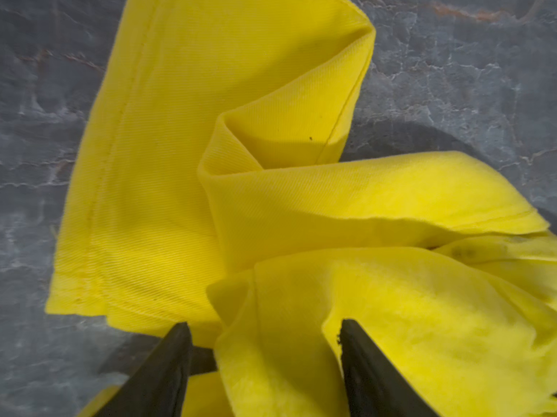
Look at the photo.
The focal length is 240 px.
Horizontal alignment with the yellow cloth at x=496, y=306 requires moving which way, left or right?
right

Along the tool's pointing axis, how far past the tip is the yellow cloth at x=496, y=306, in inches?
1.0

